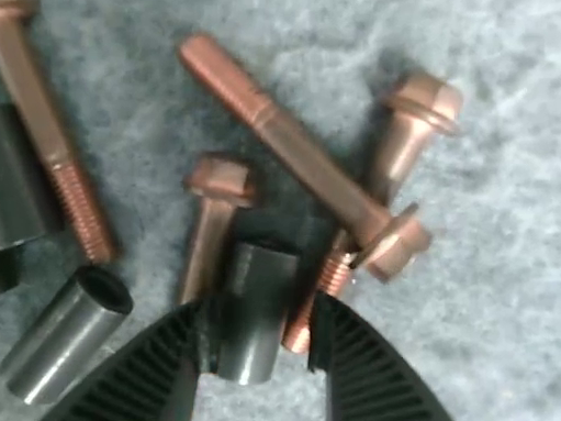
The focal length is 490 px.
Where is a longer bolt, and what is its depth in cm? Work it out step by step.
Pixel: (390, 241)
Opposite edges: (214, 39), (409, 258)
Apparent size = sqrt((409 - 214)**2 + (258 - 39)**2) = 293 px
Physical size ~ 7.0 cm
Distance = focal length * physical size / apparent size = 490 * 7.0 / 293 = 11.7 cm
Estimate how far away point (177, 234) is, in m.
0.131
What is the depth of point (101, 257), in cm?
12.9
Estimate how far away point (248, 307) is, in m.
0.115
